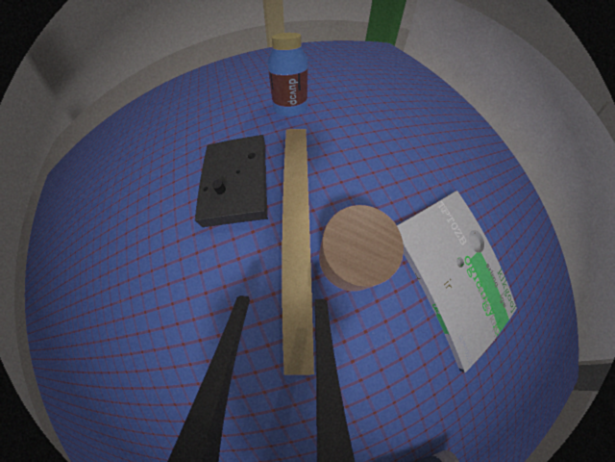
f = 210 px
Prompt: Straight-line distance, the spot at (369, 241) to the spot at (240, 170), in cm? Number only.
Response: 12.7

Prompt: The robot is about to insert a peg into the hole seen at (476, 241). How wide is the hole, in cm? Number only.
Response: 2.5

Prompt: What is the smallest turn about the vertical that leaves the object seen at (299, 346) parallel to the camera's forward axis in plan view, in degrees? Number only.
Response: 3

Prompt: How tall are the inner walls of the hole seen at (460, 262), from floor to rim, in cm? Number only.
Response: 0.5

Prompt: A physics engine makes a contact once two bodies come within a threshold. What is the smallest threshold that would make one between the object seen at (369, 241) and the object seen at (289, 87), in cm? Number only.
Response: 15.5

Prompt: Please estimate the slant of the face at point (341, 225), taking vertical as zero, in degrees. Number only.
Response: 90

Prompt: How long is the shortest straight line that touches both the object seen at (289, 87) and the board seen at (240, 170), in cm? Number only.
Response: 5.5

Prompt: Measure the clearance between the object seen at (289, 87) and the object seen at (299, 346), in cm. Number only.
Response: 3.8

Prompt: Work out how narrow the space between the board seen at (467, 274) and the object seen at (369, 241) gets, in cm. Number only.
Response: 1.4

